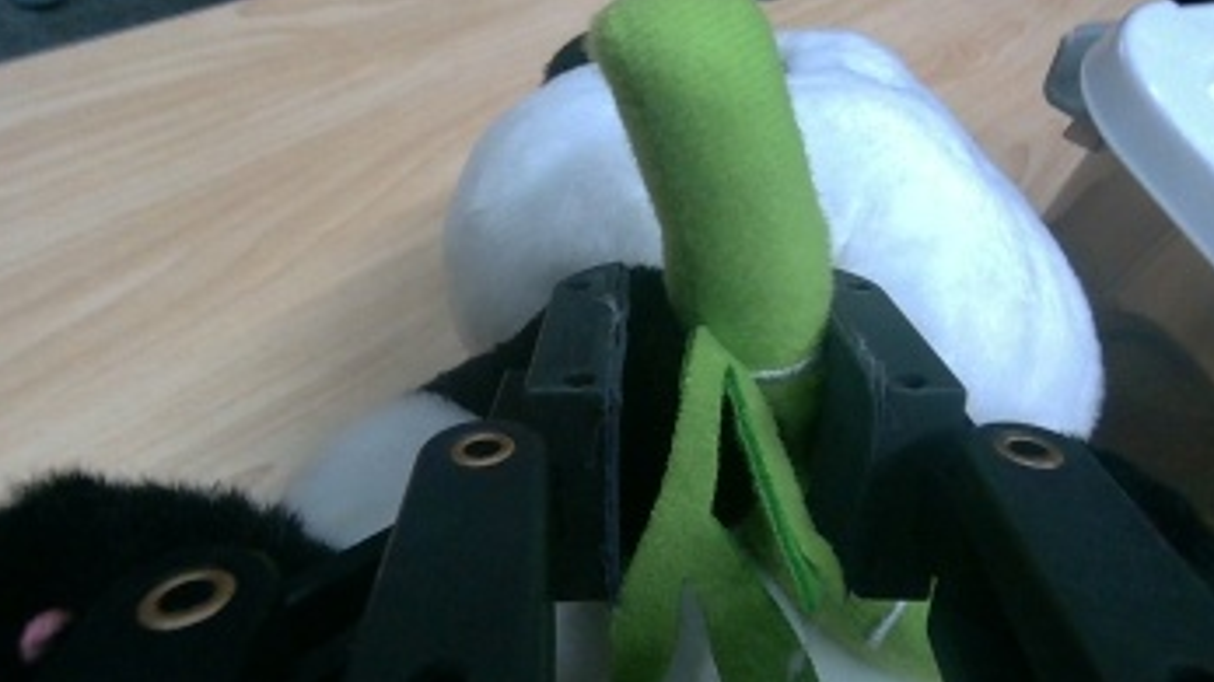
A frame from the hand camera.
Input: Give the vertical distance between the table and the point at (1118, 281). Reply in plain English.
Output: Its height is 8.8 cm.
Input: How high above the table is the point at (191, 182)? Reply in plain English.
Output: It's 0.0 cm up.
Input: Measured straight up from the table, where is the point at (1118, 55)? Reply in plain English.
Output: Its height is 13.3 cm.
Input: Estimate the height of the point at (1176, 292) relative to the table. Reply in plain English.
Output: It's 9.8 cm up.
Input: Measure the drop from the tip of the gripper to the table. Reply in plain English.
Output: The tips are 12.1 cm up.
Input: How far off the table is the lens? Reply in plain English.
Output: It's 21.5 cm up.
